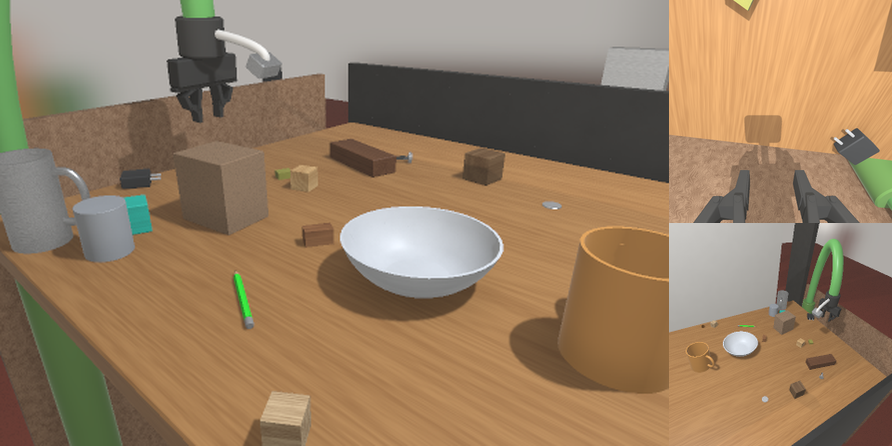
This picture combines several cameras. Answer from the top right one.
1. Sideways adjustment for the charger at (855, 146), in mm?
right: 122 millimetres
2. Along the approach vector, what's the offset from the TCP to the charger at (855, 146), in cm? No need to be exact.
about 7 centimetres
